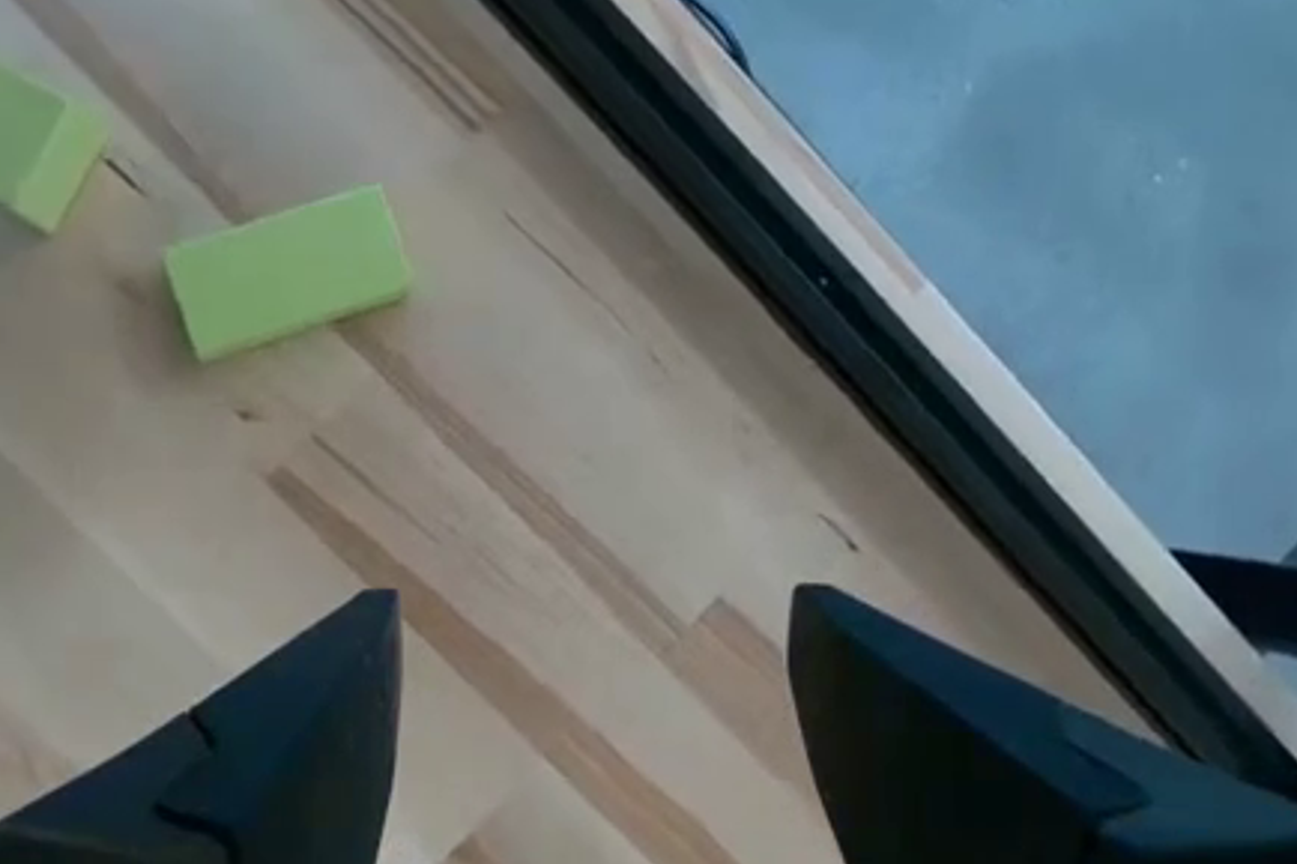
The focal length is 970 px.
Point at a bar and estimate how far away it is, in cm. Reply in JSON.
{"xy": [288, 273], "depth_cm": 25.6}
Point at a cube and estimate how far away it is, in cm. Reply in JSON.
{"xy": [13, 139], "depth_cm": 23.2}
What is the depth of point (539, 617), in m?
0.28
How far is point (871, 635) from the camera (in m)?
0.09
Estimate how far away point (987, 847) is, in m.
0.07
